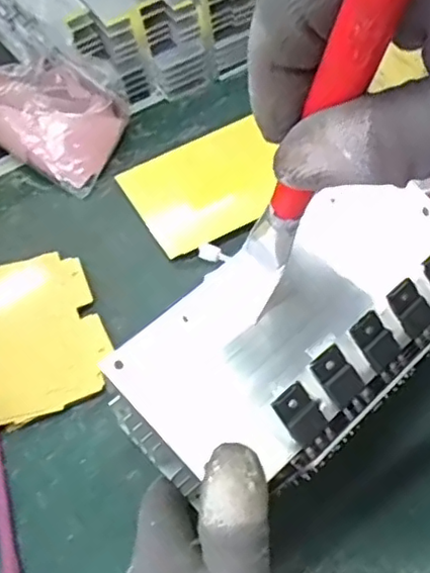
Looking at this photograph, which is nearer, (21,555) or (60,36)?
(21,555)

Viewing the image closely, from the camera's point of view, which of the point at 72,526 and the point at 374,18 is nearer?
the point at 374,18

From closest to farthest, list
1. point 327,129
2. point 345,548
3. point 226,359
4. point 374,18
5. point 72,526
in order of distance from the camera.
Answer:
point 374,18 → point 327,129 → point 226,359 → point 345,548 → point 72,526

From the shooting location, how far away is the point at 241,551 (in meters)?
0.219

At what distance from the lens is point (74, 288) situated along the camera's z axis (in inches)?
17.39

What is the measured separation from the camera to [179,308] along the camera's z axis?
266mm

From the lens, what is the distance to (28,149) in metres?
0.518

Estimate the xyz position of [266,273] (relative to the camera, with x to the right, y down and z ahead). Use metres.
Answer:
(0.022, -0.005, 0.266)

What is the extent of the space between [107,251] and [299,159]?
0.312 meters

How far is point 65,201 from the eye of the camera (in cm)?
50.8

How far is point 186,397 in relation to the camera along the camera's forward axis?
0.252 metres

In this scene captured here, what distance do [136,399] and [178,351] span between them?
1.03 inches

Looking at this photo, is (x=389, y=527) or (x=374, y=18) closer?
(x=374, y=18)

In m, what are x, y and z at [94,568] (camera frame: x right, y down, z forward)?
(-0.064, 0.153, 0.339)

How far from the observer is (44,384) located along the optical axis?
1.308ft

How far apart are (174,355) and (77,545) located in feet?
0.515

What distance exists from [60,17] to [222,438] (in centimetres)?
39.8

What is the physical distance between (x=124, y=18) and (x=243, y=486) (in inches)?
16.22

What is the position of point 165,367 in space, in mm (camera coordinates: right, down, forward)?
(-20, 33, 256)

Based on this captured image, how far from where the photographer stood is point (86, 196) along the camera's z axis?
1.665 ft

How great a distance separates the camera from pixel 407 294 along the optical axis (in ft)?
0.862

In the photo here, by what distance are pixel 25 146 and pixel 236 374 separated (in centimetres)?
34.0

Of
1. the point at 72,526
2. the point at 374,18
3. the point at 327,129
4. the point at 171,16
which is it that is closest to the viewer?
the point at 374,18
